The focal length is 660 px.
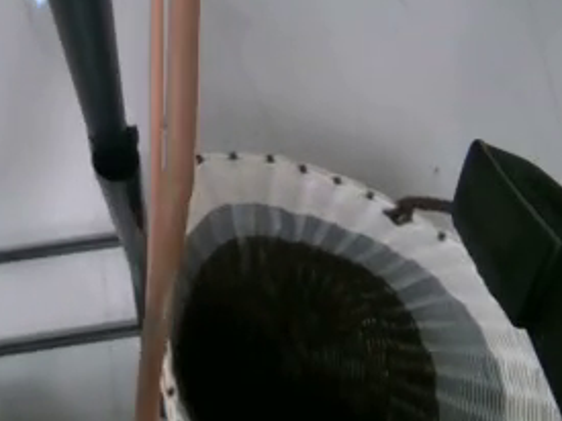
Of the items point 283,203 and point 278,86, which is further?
point 278,86

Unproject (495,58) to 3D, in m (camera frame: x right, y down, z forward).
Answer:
(0.371, -0.272, 1.246)

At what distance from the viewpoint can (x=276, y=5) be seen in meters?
1.178

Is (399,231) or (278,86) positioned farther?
(278,86)

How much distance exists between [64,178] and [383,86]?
57.3 centimetres

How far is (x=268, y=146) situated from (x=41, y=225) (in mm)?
401

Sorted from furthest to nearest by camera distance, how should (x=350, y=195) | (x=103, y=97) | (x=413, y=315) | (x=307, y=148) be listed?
(x=307, y=148)
(x=413, y=315)
(x=350, y=195)
(x=103, y=97)

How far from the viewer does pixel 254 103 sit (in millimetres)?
1146

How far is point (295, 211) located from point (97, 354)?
42.9 centimetres

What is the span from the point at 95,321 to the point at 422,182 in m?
0.594

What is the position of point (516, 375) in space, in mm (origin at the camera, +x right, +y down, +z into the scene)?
(242, 172, 763)

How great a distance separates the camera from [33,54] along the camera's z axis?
1077 millimetres

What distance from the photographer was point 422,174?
1.188 meters

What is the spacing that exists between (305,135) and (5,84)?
0.519 metres

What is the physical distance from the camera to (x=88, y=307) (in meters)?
1.022

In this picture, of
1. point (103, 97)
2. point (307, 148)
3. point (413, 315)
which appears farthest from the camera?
point (307, 148)

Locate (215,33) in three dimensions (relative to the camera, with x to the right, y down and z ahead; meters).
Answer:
(-0.116, -0.310, 1.150)

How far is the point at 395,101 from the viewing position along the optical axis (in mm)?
1203

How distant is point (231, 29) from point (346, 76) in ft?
0.709

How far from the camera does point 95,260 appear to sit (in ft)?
3.396

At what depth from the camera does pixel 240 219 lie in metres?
0.860

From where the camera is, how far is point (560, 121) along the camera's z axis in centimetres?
124.8

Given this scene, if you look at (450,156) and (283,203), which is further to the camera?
(450,156)
